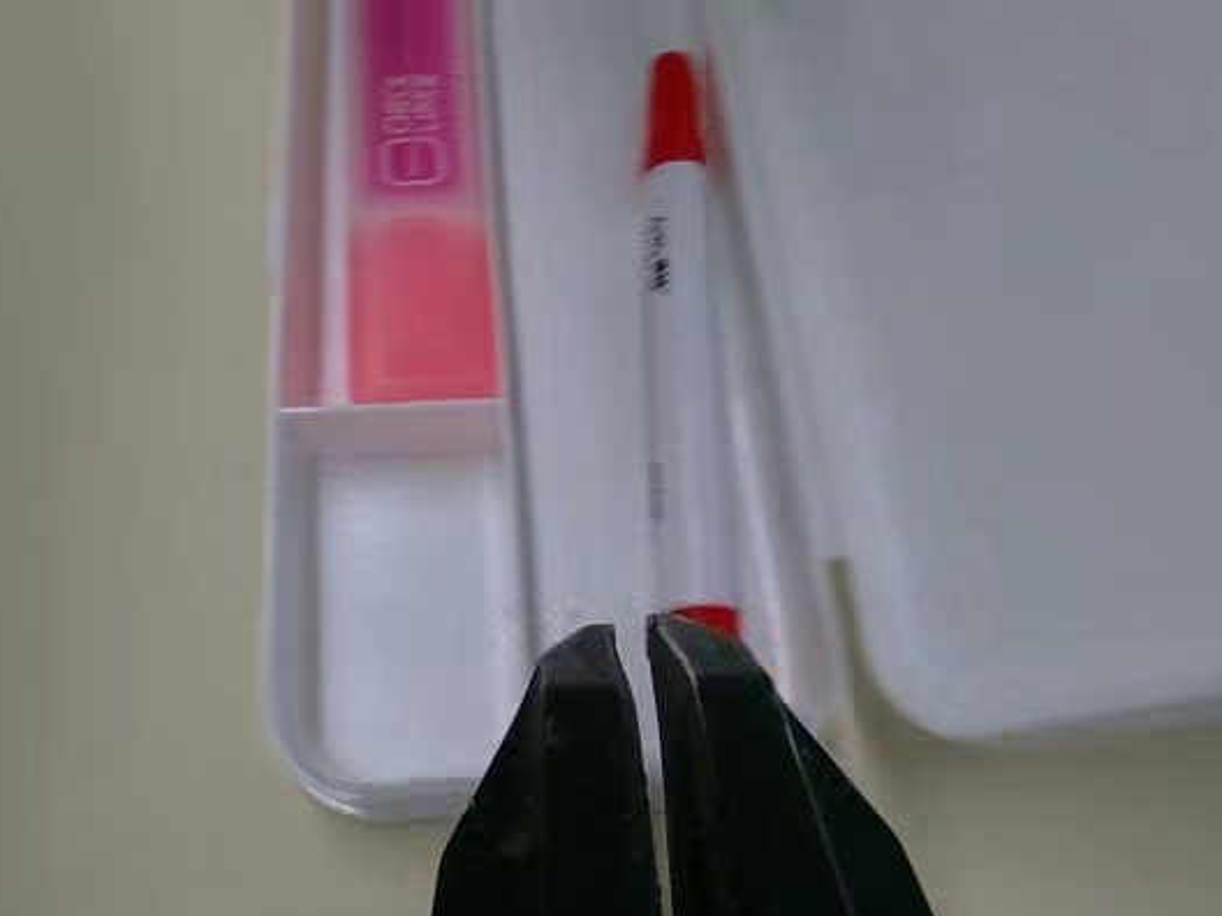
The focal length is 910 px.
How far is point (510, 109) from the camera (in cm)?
18.9
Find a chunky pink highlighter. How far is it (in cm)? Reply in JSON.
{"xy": [422, 283], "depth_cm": 16.4}
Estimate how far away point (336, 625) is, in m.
0.149
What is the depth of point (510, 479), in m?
0.159
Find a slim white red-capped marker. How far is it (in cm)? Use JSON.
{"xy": [693, 537], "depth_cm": 15.5}
